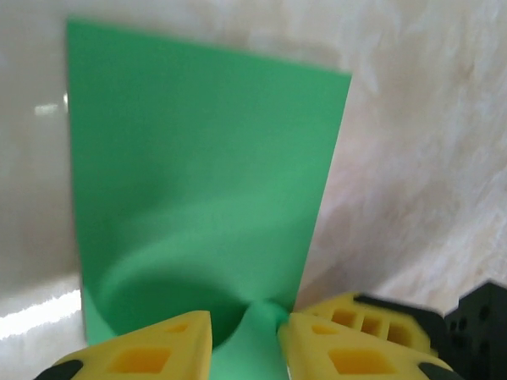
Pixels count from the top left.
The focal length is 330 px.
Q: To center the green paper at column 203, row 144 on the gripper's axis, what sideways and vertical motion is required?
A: You'd move 0.015 m to the left and 0.042 m up.
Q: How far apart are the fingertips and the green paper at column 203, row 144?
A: Around 0.058 m, I'd say.
